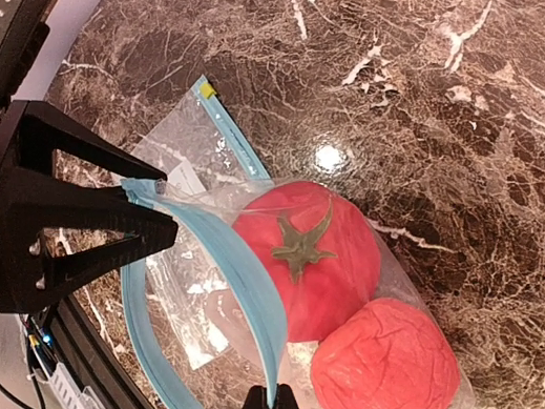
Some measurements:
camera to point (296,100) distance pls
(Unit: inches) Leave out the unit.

9.9

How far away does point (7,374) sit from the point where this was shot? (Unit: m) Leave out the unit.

0.390

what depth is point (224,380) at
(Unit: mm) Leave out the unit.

238

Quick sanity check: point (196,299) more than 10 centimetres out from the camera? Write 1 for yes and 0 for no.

1

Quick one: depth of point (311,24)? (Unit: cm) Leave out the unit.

25.6

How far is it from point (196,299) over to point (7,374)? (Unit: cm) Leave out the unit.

40.3

